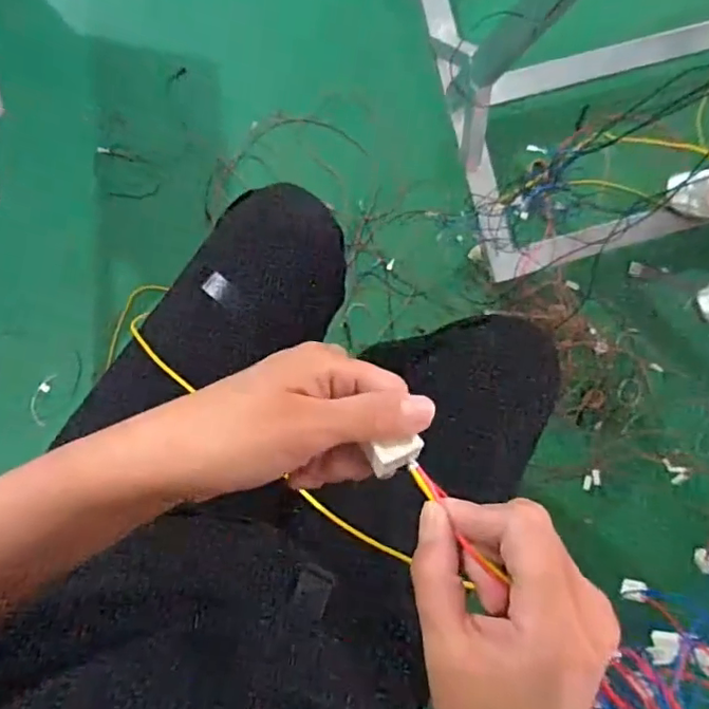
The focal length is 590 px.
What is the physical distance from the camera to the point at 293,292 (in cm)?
54.4

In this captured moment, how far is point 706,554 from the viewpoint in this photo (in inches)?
31.95

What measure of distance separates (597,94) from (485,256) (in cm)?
33.1

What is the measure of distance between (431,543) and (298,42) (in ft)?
3.58

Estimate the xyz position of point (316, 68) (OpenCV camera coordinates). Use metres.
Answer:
(-0.074, -0.557, 1.116)

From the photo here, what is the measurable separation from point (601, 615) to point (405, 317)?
86.8 cm

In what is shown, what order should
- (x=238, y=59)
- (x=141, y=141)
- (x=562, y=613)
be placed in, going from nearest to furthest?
(x=562, y=613) < (x=141, y=141) < (x=238, y=59)

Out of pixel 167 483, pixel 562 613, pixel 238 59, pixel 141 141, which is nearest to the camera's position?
pixel 562 613

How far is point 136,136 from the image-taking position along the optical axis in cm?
97.6

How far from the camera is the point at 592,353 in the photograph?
1.05 metres

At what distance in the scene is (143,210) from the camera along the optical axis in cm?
101.9

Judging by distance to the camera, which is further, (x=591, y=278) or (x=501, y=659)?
(x=591, y=278)

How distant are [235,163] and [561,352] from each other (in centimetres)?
66.7

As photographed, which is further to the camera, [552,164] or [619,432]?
[619,432]

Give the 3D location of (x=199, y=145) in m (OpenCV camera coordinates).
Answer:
(-0.268, -0.362, 0.992)

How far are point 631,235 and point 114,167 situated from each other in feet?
3.06

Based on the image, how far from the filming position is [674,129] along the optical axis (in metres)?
1.04

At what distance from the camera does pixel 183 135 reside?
985mm

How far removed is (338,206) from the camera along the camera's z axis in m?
1.04

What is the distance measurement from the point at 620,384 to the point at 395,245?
500 mm

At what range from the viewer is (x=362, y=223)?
1.05 metres

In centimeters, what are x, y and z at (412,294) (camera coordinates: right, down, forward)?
(10.4, -11.1, 107.0)

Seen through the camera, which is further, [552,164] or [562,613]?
[552,164]
